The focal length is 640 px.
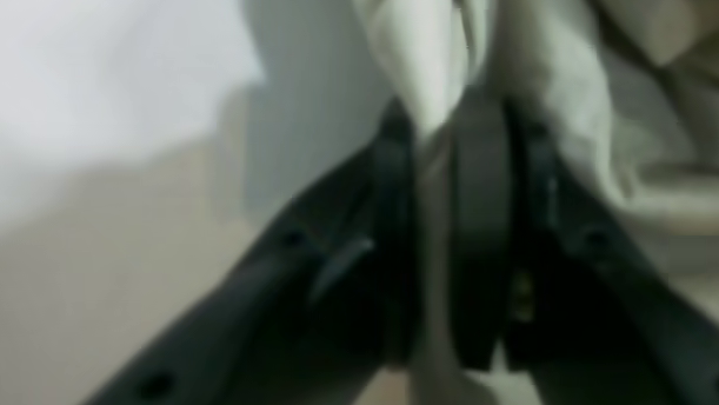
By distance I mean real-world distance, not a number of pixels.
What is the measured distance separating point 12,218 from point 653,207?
0.363 feet

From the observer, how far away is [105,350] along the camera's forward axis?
0.113 metres

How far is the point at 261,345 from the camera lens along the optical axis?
7.1cm

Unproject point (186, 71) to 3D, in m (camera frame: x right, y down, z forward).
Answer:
(-0.029, -0.023, 0.115)

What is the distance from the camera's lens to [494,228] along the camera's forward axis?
0.089 meters

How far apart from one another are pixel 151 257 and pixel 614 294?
0.077 metres

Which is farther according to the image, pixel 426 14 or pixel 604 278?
pixel 426 14

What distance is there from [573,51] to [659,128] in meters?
0.028

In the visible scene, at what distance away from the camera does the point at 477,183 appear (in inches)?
3.56

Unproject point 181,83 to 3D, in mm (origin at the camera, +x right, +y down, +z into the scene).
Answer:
(-30, -21, 115)

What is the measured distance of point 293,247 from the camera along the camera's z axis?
86 mm

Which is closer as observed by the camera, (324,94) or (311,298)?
(311,298)

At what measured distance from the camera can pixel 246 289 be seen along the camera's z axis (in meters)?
0.078

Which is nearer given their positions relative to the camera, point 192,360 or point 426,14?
point 192,360

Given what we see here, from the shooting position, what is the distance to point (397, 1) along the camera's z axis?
0.329 ft

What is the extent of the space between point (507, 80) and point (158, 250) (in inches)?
2.60

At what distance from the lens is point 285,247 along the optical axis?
0.282 feet

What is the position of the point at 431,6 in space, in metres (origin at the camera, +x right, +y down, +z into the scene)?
(0.012, -0.032, 0.102)

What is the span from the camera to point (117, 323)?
113 mm

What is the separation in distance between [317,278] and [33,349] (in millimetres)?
56

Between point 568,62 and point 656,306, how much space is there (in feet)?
0.172
